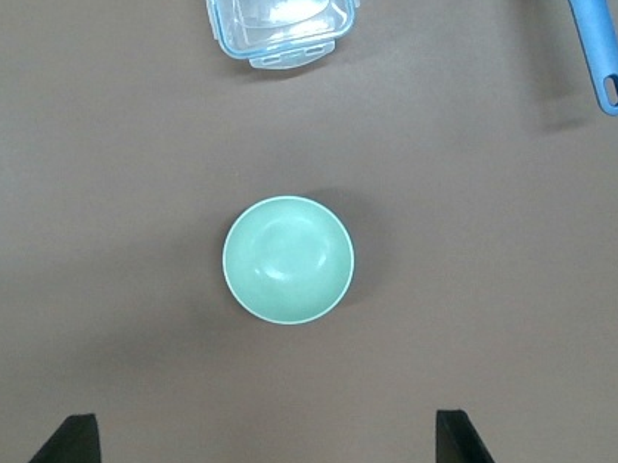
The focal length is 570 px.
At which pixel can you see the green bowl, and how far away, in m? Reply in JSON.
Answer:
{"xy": [289, 260], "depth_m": 0.610}

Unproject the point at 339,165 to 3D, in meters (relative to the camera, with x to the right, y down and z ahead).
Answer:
(0.034, -0.073, 0.629)

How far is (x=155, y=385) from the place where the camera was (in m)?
0.674

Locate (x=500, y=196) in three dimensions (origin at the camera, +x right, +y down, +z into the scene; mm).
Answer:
(211, -38, 629)

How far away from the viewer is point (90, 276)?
0.655 meters

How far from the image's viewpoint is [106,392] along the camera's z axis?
2.223 ft

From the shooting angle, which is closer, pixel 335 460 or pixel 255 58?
pixel 255 58

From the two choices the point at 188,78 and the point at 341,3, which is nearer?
the point at 341,3

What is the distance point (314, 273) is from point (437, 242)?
14.3 cm

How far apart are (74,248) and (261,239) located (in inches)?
8.77

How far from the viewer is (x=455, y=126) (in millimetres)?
617

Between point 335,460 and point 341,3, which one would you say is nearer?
point 341,3

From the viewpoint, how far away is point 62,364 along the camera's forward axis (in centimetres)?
67.5

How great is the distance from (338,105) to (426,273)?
211 mm

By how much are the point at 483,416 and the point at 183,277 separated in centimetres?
37.7

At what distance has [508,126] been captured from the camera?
615mm

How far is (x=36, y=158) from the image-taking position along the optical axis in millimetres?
632

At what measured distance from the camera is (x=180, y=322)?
660 millimetres
